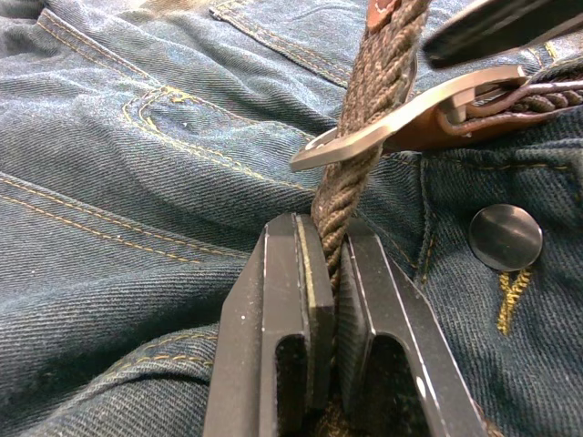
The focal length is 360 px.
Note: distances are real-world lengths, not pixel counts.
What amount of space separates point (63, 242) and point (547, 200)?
0.465 feet

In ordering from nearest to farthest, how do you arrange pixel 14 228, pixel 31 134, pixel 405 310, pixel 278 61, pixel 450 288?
pixel 405 310 → pixel 450 288 → pixel 14 228 → pixel 31 134 → pixel 278 61

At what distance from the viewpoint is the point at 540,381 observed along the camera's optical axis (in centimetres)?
7.5

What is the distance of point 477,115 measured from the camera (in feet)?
0.306

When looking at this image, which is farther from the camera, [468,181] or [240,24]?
[240,24]

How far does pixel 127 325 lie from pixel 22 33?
0.795 ft

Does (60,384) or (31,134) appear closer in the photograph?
(60,384)

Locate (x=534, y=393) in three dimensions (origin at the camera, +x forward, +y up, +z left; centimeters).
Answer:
(7.3, -3.8, -5.2)

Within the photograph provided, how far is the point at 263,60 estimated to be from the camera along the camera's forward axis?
195 millimetres

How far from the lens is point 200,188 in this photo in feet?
0.359

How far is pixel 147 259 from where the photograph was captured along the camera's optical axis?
0.107 metres

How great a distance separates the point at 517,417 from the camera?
7.3 cm

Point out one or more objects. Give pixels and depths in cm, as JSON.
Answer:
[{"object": "buckle", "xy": [401, 114], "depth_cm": 6.8}]

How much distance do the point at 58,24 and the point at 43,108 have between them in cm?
9.4

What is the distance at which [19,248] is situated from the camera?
0.114 m

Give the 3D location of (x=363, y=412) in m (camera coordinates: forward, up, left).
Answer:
(0.062, -0.035, -0.013)

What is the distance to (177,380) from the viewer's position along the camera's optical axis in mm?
70

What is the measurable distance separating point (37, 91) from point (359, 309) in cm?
20.6
